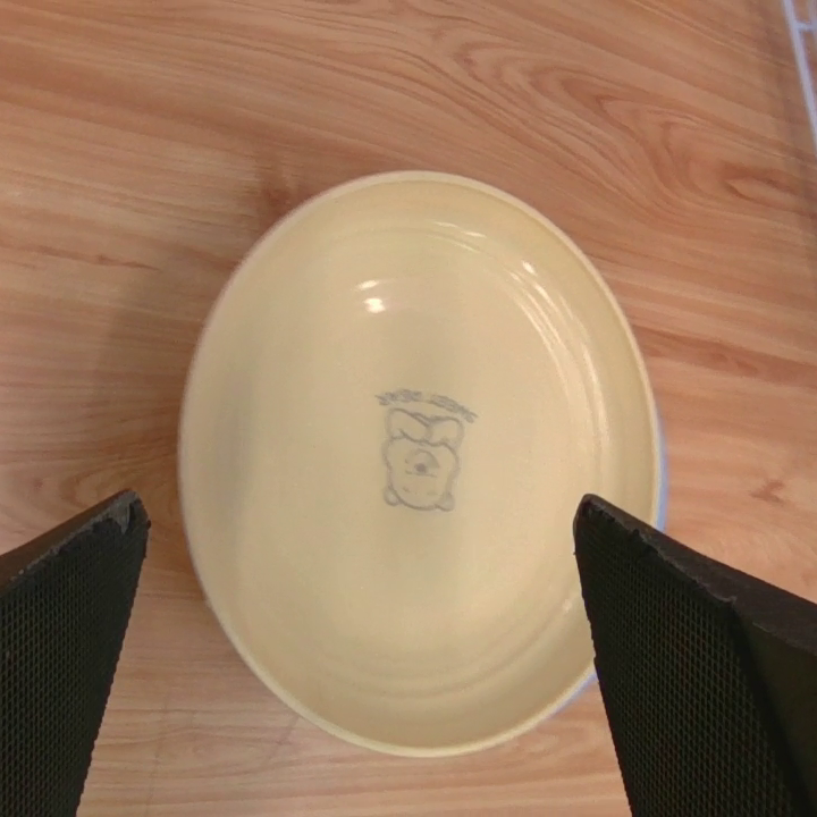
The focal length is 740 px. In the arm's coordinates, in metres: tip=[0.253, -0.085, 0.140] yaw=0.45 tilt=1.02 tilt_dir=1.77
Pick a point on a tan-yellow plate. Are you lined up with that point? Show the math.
Tan-yellow plate: at (420, 401)
Spot straight below the gripper: (228, 498)
Gap right in the picture ≈ 0.071 m
Gap up in the picture ≈ 0.038 m
Picture right, in the arm's axes = (cos(yaw), sin(yaw)) = (cos(0.45), sin(0.45)) = (0.900, 0.435)
Picture up, in the arm's axes = (-sin(yaw), cos(yaw)) = (-0.435, 0.900)
Move = gap right × picture right + gap up × picture up = 0.071 × (0.900, 0.435) + 0.038 × (-0.435, 0.900) = (0.047, 0.065) m
New position = tip + move = (0.253, -0.085) + (0.047, 0.065) = (0.300, -0.020) m
Distance to move = √(0.047² + 0.065²) = 0.080 m
Lined up (within 0.02 m)? 0.080 ≥ 0.02, so no
